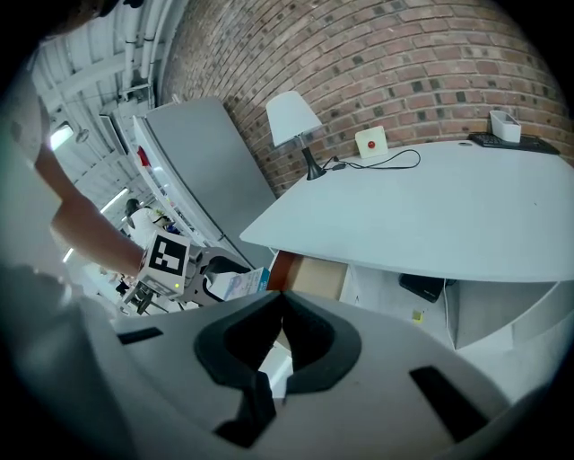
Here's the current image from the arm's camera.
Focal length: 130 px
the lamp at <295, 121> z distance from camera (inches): 16.5
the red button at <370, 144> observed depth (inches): 17.0
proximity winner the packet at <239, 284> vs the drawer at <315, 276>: packet
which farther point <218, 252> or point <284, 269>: point <284, 269>
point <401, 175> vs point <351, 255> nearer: point <351, 255>
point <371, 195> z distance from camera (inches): 11.2
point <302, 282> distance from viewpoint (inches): 19.7
